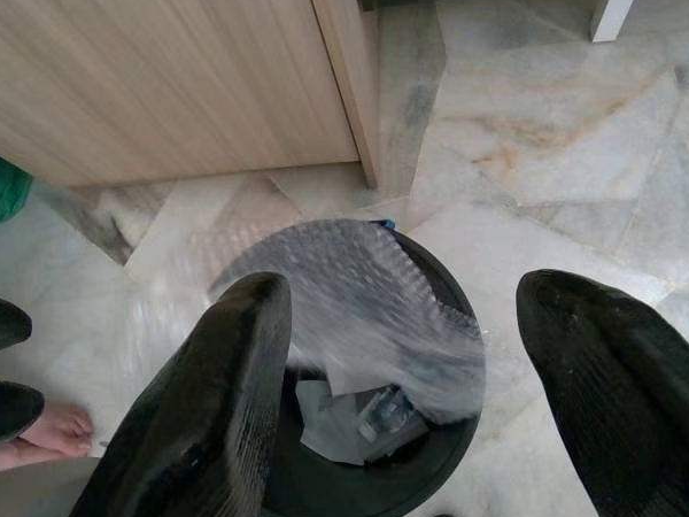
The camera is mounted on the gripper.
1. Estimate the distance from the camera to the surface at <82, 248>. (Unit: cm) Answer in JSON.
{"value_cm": 90.0}
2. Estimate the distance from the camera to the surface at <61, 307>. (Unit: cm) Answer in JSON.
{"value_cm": 87.0}
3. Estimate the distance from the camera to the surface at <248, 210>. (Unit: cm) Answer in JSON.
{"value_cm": 84.2}
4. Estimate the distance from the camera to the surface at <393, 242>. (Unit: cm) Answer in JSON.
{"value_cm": 44.6}
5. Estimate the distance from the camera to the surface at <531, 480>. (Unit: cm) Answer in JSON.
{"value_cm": 61.1}
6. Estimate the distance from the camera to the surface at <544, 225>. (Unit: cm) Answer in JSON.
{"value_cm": 71.9}
